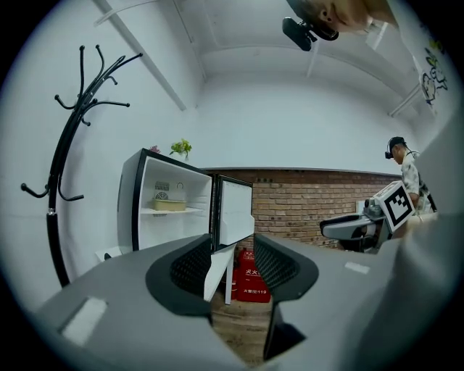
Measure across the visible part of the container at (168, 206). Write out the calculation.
Real size ≈ 14.4 cm
Edge pixels: (154, 204), (186, 207)
Size in pixels = √((186 − 154)² + (207 − 204)²) = 32 px
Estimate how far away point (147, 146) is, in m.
0.72
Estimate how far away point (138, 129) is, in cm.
61.4
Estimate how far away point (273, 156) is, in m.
1.04
